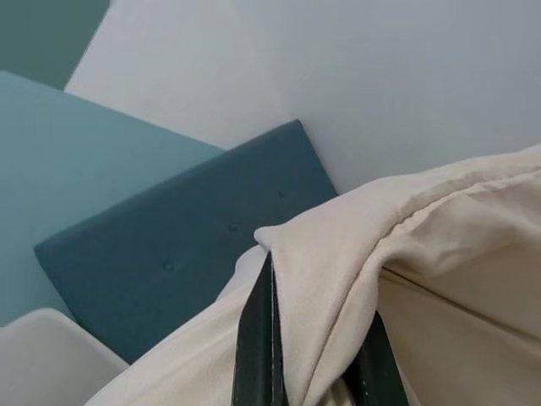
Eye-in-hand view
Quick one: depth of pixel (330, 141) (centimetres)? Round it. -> 106 centimetres
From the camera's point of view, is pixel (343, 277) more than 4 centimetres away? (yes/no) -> yes
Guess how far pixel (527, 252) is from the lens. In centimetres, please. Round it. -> 10 centimetres
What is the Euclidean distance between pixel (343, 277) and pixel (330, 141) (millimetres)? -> 1023 millimetres
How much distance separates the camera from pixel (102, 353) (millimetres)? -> 741 millimetres
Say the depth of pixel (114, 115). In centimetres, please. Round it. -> 91 centimetres
